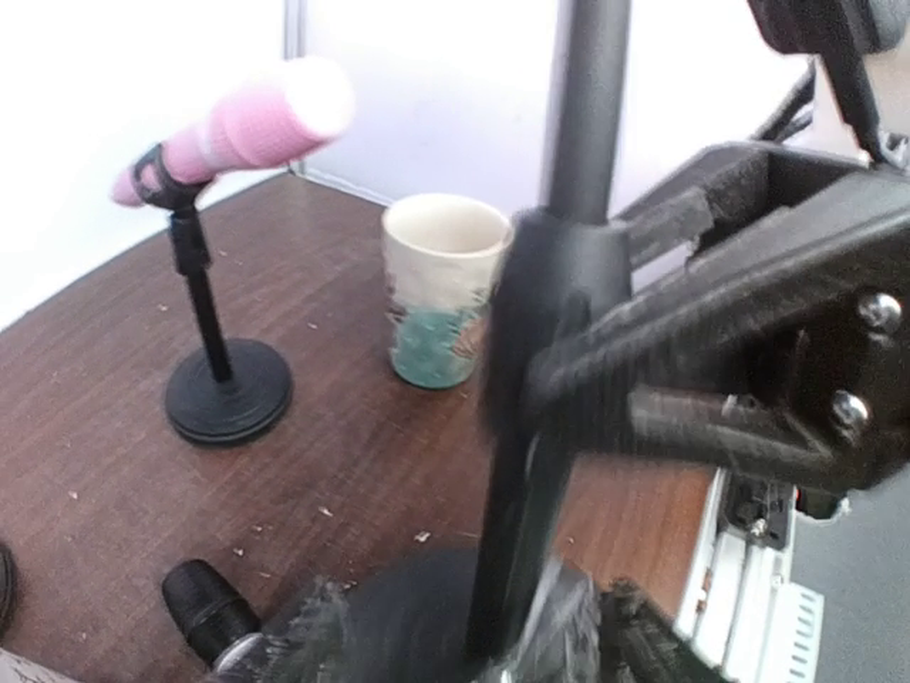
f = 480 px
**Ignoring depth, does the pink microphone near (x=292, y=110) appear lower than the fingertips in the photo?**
no

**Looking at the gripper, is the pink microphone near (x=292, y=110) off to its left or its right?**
left

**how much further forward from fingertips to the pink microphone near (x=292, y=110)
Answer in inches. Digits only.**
4.5

